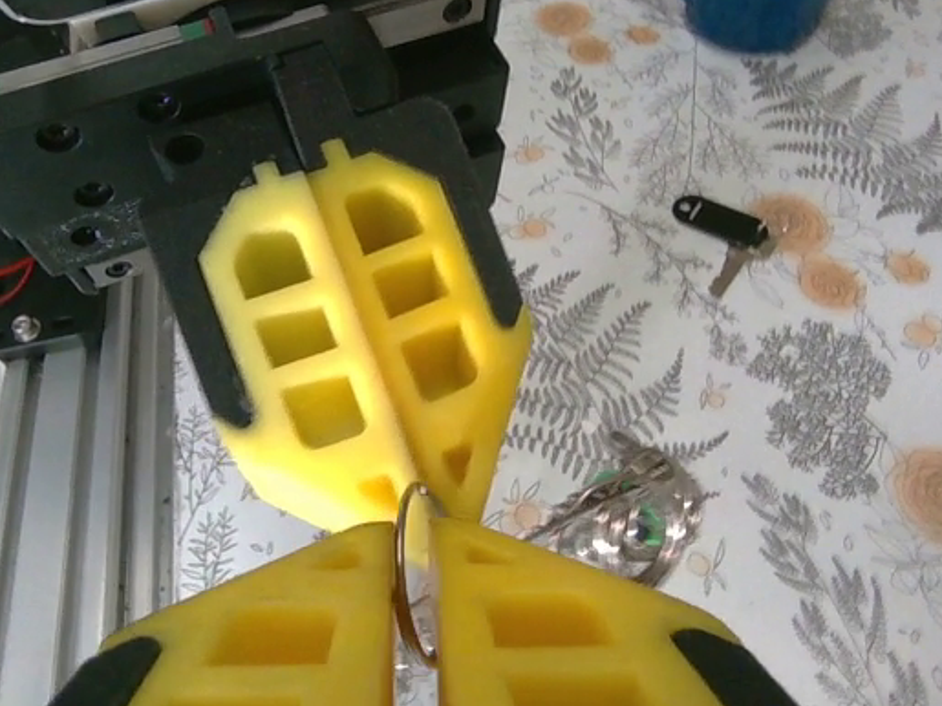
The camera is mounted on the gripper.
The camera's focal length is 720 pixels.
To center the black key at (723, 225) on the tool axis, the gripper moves 16 centimeters to the right and 6 centimeters down.
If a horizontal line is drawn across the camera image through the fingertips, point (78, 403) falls above it.
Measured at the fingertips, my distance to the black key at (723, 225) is 32 centimeters.
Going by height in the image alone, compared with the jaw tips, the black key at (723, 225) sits higher.
